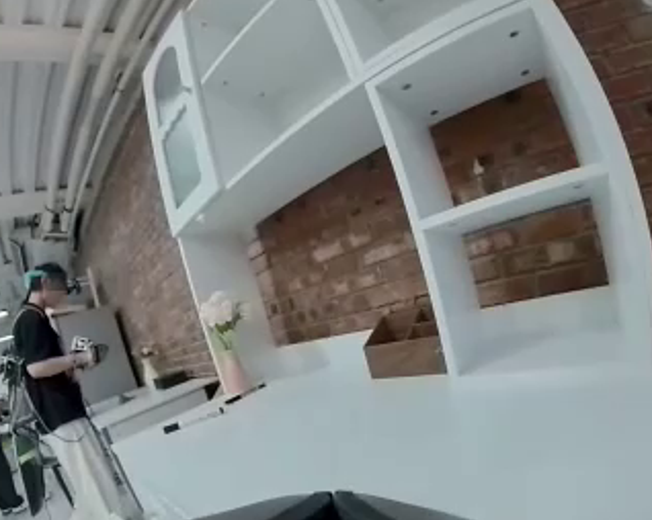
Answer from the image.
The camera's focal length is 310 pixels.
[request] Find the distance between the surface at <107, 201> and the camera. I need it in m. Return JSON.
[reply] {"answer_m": 2.476}
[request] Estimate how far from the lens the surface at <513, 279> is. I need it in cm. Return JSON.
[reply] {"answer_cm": 64.0}
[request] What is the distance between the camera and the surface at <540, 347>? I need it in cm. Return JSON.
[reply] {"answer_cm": 45.1}
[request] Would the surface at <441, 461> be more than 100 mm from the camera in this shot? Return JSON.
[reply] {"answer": true}
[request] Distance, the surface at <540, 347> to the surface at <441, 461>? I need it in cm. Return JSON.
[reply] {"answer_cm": 33.0}
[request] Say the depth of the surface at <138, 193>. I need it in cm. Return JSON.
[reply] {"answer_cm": 197.0}
